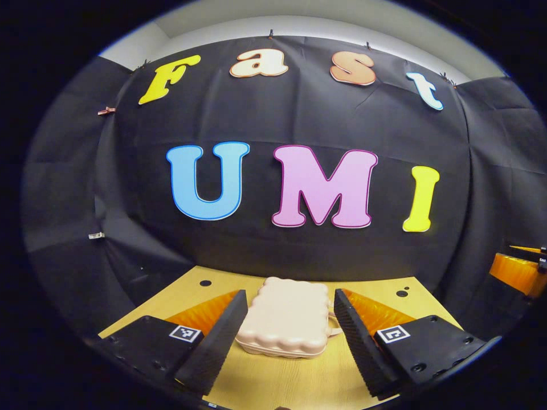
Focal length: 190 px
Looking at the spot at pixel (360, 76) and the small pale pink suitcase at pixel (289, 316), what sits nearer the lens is the small pale pink suitcase at pixel (289, 316).
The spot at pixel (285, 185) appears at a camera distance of 651 millimeters.
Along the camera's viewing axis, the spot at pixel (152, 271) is 806 millimeters out.
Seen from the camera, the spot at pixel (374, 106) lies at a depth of 561 millimeters.
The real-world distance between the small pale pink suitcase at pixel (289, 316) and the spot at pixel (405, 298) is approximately 560 millimeters.
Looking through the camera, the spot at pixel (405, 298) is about 538 millimeters away.
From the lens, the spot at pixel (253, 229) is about 705 millimeters away.
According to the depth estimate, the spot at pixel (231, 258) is 774 millimeters from the camera.
